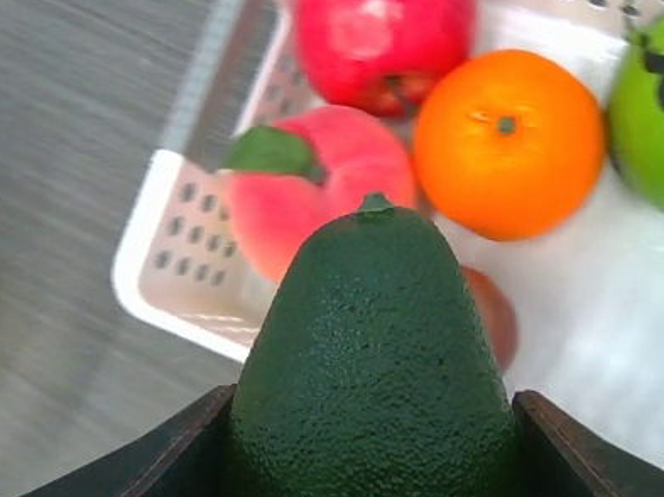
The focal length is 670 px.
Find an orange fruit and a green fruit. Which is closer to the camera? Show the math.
Orange fruit: at (507, 139), depth: about 24.9 cm
Green fruit: at (377, 486), depth: about 10.2 cm
Comparison: 10.2 < 24.9
Answer: green fruit
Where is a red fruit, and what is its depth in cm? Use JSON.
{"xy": [384, 4], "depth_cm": 25.8}
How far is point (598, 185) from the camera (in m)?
0.305
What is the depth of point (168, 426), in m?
0.117
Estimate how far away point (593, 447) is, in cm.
10.6
